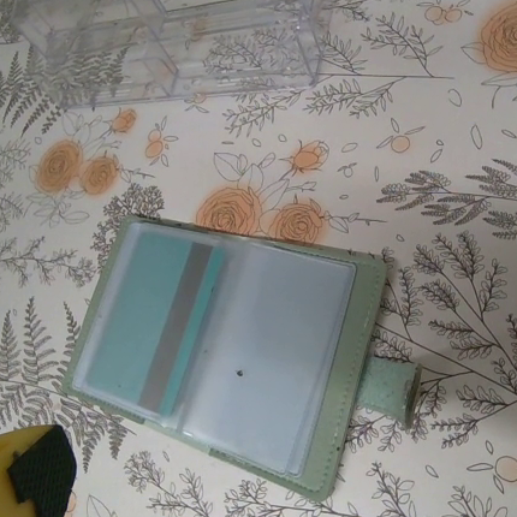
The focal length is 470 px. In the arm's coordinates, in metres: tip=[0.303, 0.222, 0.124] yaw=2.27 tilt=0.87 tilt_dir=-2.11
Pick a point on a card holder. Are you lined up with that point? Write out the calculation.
Card holder: at (271, 362)
Spot straight below the gripper: (402, 442)
Offset right in the picture ≈ -0.054 m
Offset up in the picture ≈ 0.035 m
Picture right, in the arm's axes = (cos(yaw), sin(yaw)) = (cos(2.27), sin(2.27)) = (-0.644, 0.765)
Picture up, in the arm's axes = (-sin(yaw), cos(yaw)) = (-0.765, -0.644)
Move = offset right × picture right + offset up × picture up = -0.054 × (-0.644, 0.765) + 0.035 × (-0.765, -0.644) = (0.008, -0.064) m
New position = tip + move = (0.303, 0.222) + (0.008, -0.064) = (0.311, 0.158) m
Distance to move = √(0.008² + (-0.064)²) = 0.064 m
Lined up (within 0.02 m)? 0.064 ≥ 0.02, so no
